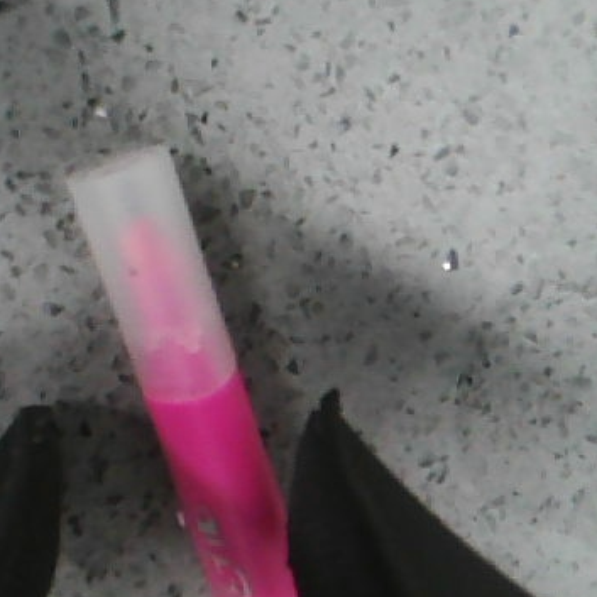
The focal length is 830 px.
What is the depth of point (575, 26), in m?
0.15
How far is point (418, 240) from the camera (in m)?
0.14
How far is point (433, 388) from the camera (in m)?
0.15
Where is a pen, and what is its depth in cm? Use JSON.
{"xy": [193, 443], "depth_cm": 12.3}
